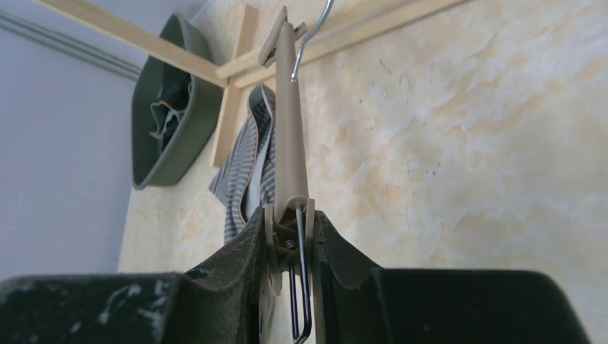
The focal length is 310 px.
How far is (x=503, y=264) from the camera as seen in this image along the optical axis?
0.194 meters

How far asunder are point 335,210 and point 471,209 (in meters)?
0.122

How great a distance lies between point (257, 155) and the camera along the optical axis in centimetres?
36.3

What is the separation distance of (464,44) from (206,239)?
1.326 feet

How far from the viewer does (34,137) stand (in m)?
0.710

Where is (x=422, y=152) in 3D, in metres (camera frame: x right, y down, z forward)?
(0.096, -0.018, 0.250)

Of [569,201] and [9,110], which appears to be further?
[9,110]

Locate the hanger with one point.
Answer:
(290, 129)

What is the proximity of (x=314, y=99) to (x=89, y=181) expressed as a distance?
69.6 cm

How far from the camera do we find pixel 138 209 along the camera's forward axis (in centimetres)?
71.6

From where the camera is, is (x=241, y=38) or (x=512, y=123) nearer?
(x=512, y=123)

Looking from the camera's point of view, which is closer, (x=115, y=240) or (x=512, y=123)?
(x=512, y=123)

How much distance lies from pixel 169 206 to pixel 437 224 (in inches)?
19.96

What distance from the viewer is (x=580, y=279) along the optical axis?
0.552 feet

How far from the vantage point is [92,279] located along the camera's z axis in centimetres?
3.3

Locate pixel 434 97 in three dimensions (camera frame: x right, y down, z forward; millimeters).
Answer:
(107, -63, 253)

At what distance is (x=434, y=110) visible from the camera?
0.250 metres

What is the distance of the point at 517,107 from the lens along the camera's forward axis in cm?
20.8
